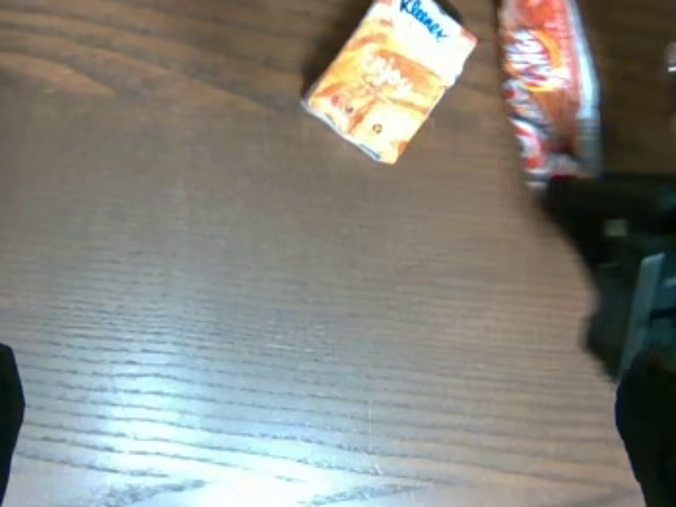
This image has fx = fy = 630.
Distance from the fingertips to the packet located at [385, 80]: 20.9 cm.
